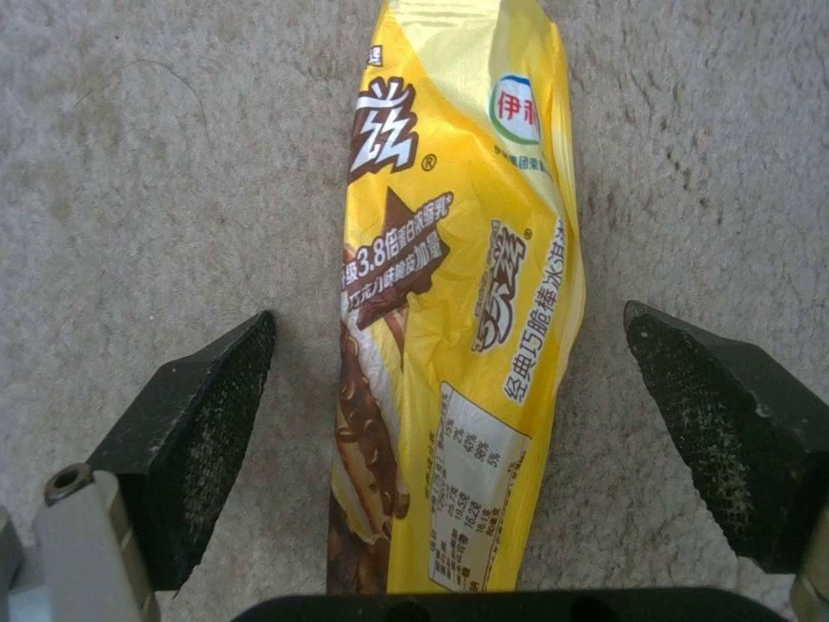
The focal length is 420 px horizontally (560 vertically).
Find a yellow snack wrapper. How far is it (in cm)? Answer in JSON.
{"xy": [458, 328], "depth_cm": 10.8}
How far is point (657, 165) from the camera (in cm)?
13.9
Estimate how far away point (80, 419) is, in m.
0.126
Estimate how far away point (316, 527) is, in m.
0.134
